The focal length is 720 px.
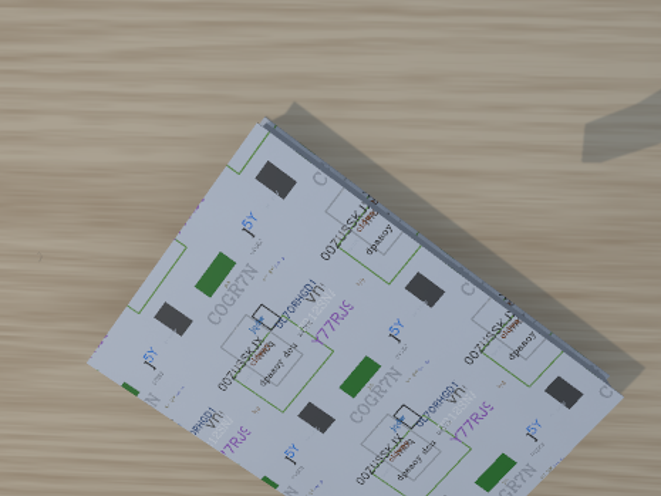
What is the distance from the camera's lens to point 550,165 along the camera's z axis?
0.955 ft

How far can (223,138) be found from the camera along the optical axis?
296 mm

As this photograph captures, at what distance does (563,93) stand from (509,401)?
127 millimetres

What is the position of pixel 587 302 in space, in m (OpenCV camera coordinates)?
(0.109, 0.023, 0.307)

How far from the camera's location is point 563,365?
0.294 metres

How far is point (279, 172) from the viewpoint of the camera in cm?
27.8

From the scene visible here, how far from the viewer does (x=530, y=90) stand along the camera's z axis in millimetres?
283

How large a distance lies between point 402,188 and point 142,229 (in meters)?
0.112

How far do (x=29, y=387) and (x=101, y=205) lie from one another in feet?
0.316

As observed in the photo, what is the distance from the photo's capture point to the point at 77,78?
0.962ft

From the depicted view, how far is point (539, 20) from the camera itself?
276 millimetres

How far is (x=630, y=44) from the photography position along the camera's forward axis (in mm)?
276

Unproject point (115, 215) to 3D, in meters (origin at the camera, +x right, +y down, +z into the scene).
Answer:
(-0.091, -0.014, 0.309)

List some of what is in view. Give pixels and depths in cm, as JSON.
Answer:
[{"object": "book", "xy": [351, 361], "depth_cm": 30.0}]

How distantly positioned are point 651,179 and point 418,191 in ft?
0.307
